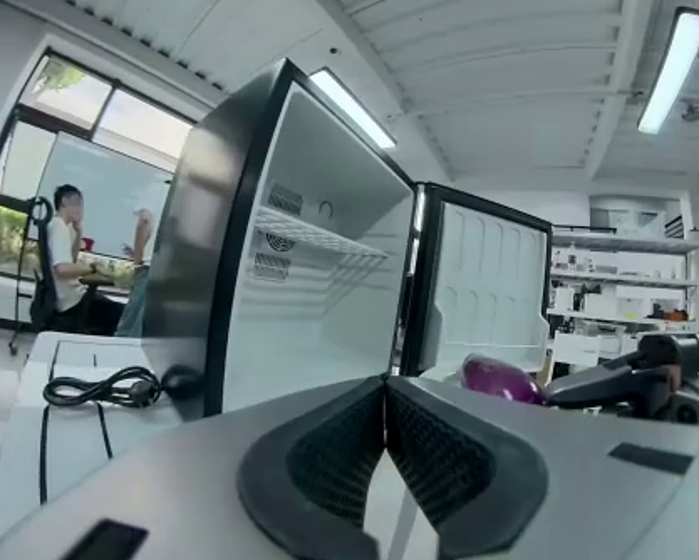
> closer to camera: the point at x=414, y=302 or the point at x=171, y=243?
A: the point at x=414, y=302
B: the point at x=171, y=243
B
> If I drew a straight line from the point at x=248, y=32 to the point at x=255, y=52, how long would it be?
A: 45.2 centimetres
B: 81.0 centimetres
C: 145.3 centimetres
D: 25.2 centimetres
D
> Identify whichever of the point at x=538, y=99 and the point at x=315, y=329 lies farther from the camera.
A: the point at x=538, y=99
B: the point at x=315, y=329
A
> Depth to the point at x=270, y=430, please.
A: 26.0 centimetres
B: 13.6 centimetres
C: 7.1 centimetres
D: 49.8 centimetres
C
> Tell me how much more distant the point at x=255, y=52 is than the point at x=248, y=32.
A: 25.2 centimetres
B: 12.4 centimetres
A
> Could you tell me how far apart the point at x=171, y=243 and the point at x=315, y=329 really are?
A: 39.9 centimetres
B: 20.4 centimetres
A
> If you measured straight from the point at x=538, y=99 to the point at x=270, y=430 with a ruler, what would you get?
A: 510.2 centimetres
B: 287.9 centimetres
B
